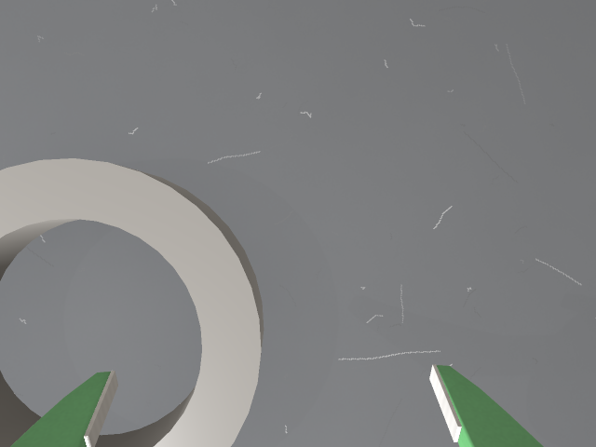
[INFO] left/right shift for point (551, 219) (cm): right 10
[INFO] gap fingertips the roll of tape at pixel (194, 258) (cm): 5
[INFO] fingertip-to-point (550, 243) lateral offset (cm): right 10
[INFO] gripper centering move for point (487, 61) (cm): right 8; up 5
